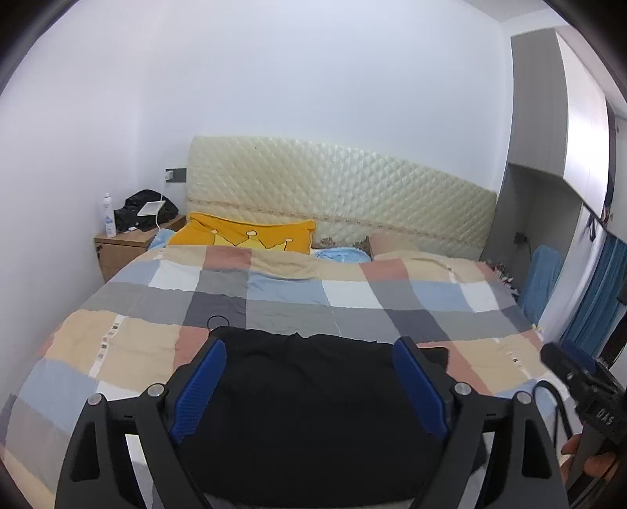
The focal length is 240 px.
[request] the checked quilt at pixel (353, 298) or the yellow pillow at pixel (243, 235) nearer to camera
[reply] The checked quilt.
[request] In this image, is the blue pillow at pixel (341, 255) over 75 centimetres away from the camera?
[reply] Yes.
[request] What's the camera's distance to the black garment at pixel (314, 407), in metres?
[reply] 0.287 metres.
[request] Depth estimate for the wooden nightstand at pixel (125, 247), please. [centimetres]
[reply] 90.0 centimetres.
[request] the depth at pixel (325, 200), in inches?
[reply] 44.2 inches.
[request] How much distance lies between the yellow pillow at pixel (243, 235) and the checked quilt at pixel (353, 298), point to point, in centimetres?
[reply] 52.9 centimetres.
